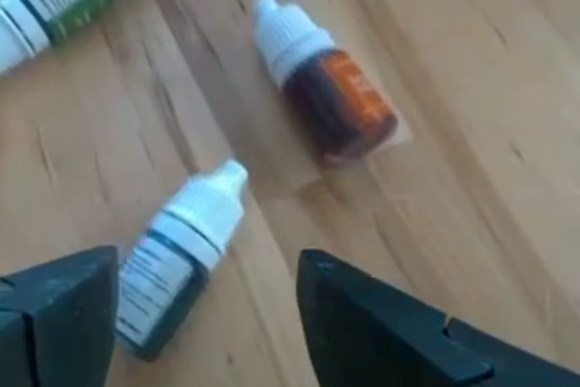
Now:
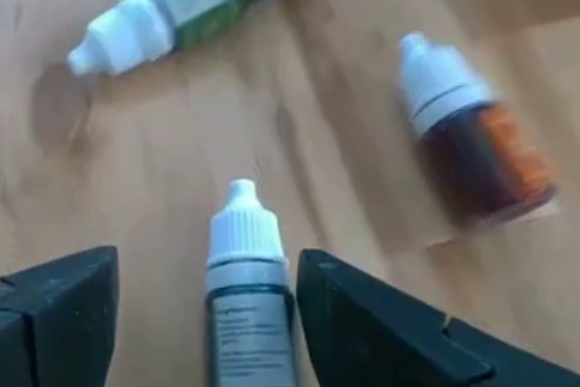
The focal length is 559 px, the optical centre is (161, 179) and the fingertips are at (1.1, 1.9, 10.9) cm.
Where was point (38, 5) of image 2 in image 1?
out of view
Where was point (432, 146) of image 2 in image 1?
[290, 95]
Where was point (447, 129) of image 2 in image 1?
[299, 77]
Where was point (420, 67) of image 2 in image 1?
[269, 25]
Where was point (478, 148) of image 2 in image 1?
[324, 91]
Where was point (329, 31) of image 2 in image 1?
[192, 2]
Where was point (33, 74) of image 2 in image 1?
out of view
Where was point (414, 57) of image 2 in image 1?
[266, 16]
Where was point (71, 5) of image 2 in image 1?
out of view
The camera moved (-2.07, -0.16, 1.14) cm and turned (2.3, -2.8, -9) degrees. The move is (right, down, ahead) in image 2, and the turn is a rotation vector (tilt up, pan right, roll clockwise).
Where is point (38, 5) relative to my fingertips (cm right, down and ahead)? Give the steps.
Same point in image 1: out of view, so can't triangulate
Estimated depth ≈ 16.4 cm
Right of the camera = (x − centre x) × depth ÷ focal length = (38 − 161) × 16.4 ÷ 559 = -3.6 cm
Down from the camera = (y − centre y) × depth ÷ focal length = (5 − 179) × 16.4 ÷ 559 = -5.1 cm
From the fingertips = (right, down, depth) − fingertips = (-3.6, -5.1, 16.4) − (1.1, 1.9, 10.9) = (-4.7, -7.0, 5.5) cm
Is that point where the fingertips would close? no
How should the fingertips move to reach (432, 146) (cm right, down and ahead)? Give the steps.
Same point in image 1: (290, 95)
Lens distortion: small
With the camera's turn undone = (290, 95) rotated by (-2.3, 2.8, 9) degrees = (328, 140)
Disparity in x = 328 − 432 = -104 px
Pixels from centre = 328 − 161 = 167 px
Depth = (focal length × move right − pixels from centre × move ahead) ÷ disparity = (559 × (-2.07) − 167 × 1.14) ÷ (-104) = (-1157.13 − 190.38) ÷ (-104) = -1347.51 ÷ (-104) = 13.0 cm
Right of the camera = (x − centre x) × depth ÷ focal length = (432 − 161) × 13.0 ÷ 559 = 6.3 cm
Down from the camera = (y − centre y) × depth ÷ focal length = (146 − 179) × 13.0 ÷ 559 = -0.8 cm
From the fingertips = (right, down, depth) − fingertips = (6.3, -0.8, 13.0) − (1.1, 1.9, 10.9) = (5.2, -2.7, 2.1) cm
Is that point where the fingertips would close? no
